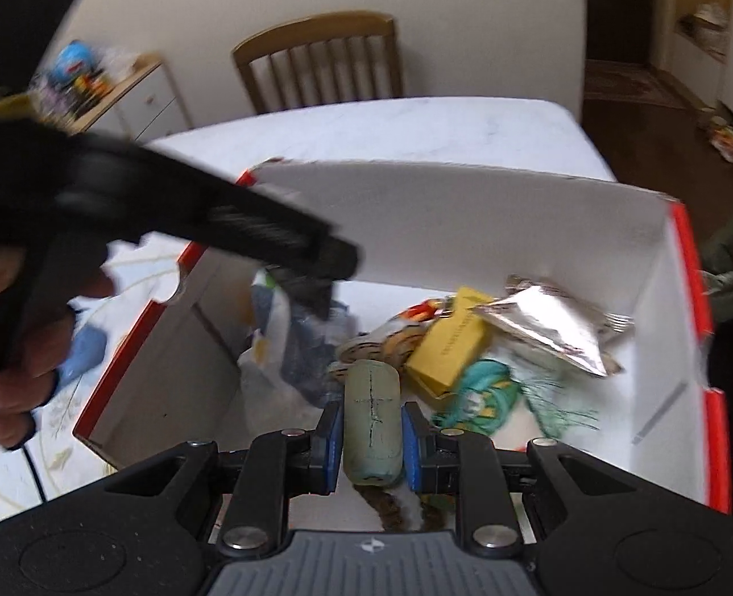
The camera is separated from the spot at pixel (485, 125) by 0.462 meters.
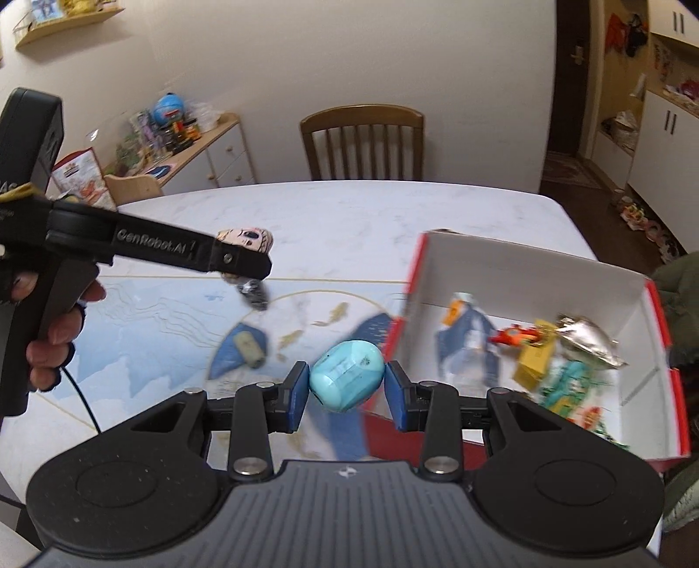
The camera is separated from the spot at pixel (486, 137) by 1.110 meters.
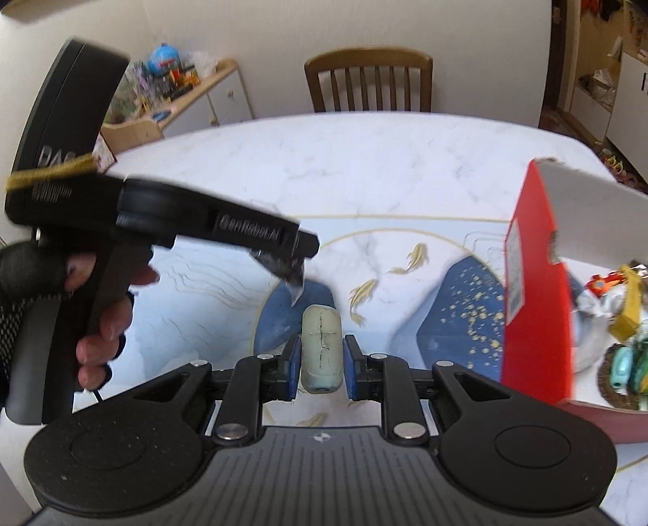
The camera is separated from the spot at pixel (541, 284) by 0.161 meters.
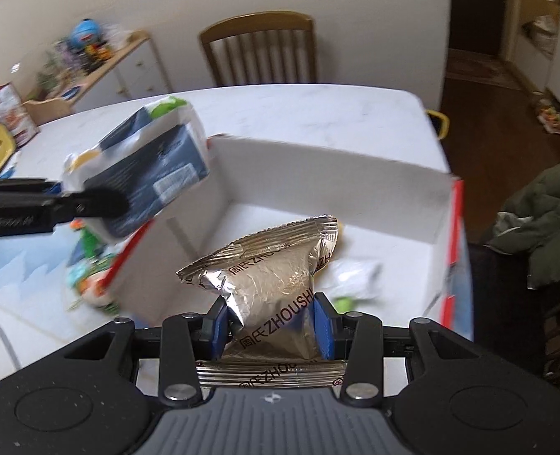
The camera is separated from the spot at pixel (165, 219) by 0.310 meters.
